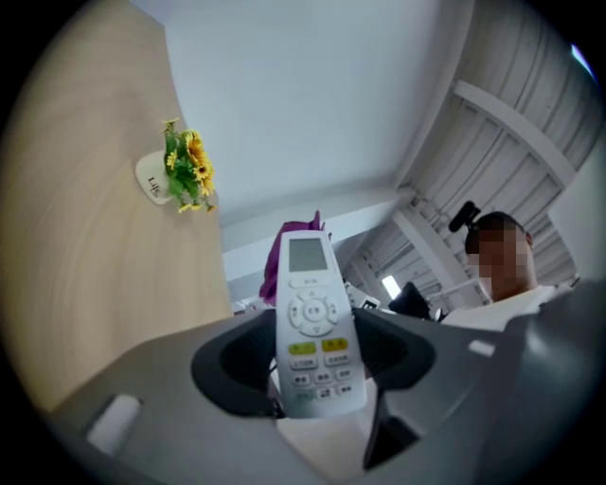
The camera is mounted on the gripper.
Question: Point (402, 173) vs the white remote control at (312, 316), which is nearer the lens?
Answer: The white remote control at (312, 316)

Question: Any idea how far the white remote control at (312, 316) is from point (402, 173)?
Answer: 1870 millimeters

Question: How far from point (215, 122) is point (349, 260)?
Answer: 3649 millimeters

